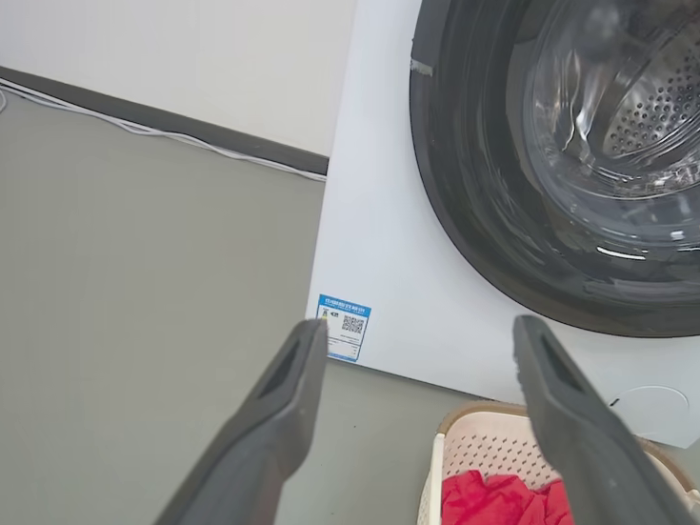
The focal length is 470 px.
As for the point at (x=54, y=304) and the point at (x=666, y=374), the farther away is the point at (x=54, y=304).
Straight-line distance, the basket at pixel (x=476, y=436) to the point at (x=205, y=361): 0.368 m.
The picture puts the point at (x=677, y=212) at a depth of 0.471 m.
Measured from the camera, the point at (x=124, y=351) is 0.645 m away.
The camera sees the basket at pixel (x=476, y=436) at a depth of 0.508 m.
The distance from the point at (x=666, y=374) to the point at (x=124, y=351) is 0.720 m.
The segment joining the point at (x=673, y=286) and the point at (x=677, y=212) has a length of 0.084 m.
The camera is separated from the point at (x=673, y=286) by 0.476 m.
